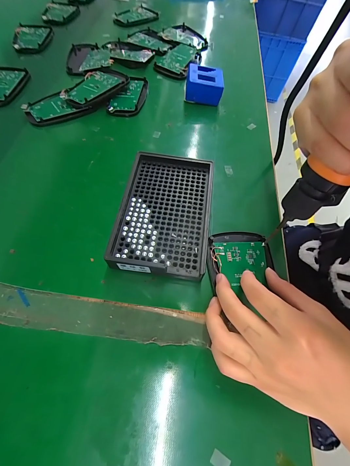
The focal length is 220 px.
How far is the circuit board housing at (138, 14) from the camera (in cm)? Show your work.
Edge pixels: (115, 24), (155, 10)
Actual size ≈ 8.9 cm
Size in pixels = √((155 − 115)² + (24 − 10)²) = 42 px
Depth = focal length × actual size / size in pixels = 220 × 8.9 / 42 = 46.6 cm
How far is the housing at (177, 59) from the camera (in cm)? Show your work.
Edge pixels: (192, 47), (164, 75)
Actual size ≈ 7.2 cm
Size in pixels = √((192 − 164)² + (75 − 47)²) = 40 px
Depth = focal length × actual size / size in pixels = 220 × 7.2 / 40 = 39.6 cm
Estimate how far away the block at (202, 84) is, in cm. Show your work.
Edge pixels: (204, 66), (204, 105)
Actual size ≈ 5.9 cm
Size in pixels = 105 − 66 = 39 px
Depth = focal length × actual size / size in pixels = 220 × 5.9 / 39 = 33.3 cm
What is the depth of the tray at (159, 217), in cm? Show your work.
Edge pixels: (171, 155), (153, 273)
Actual size ≈ 12.5 cm
Size in pixels = √((171 − 153)² + (273 − 155)²) = 119 px
Depth = focal length × actual size / size in pixels = 220 × 12.5 / 119 = 23.1 cm
